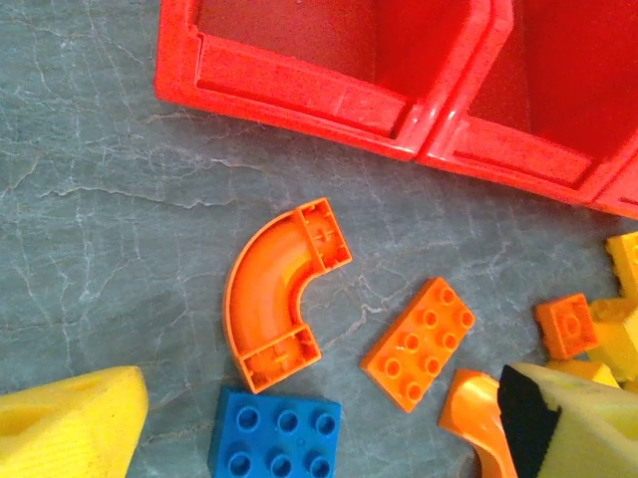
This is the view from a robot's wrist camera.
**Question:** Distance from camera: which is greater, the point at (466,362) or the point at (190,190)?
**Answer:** The point at (466,362) sits farther back.

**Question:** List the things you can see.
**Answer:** Toy blocks, red bins, yellow gripper fingers

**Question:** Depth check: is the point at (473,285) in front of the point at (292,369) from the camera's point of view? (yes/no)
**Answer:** no

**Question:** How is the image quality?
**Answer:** The picture is bright enough to make things out, but it looks somewhat grainy.

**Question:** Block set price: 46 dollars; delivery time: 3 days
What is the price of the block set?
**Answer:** The block set costs 46 dollars.

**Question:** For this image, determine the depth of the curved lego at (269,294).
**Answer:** 0.169 m.

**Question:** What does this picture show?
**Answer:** A close view of a dark grey, veined surface with colourful toy building blocks scattered on it, red plastic bins along the top and yellow gripper fingers at the lower edges.

